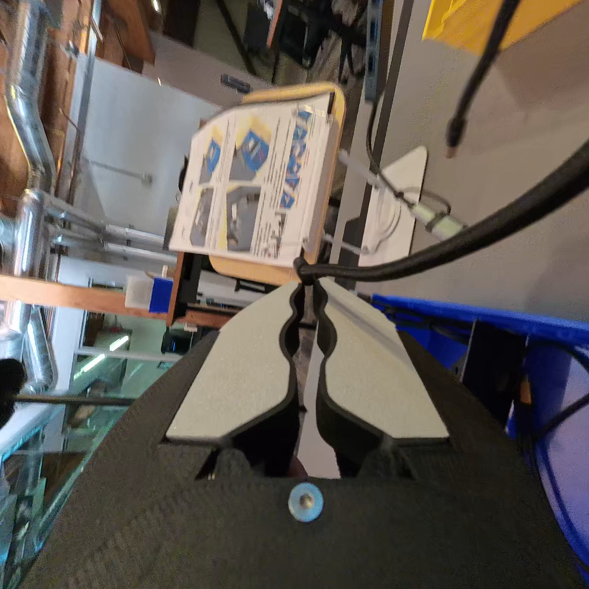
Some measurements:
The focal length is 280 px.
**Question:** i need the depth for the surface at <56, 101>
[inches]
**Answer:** Estimated at 145.1 in.

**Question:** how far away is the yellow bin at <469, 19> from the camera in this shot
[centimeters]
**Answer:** I'd estimate 33.6 cm.

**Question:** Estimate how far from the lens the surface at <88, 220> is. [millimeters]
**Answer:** Roughly 3578 mm.

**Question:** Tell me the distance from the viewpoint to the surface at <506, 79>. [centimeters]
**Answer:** Maybe 36.0 cm.

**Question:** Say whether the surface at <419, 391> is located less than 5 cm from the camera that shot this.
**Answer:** nope

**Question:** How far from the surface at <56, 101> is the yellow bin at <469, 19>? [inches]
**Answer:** roughly 195.2 in

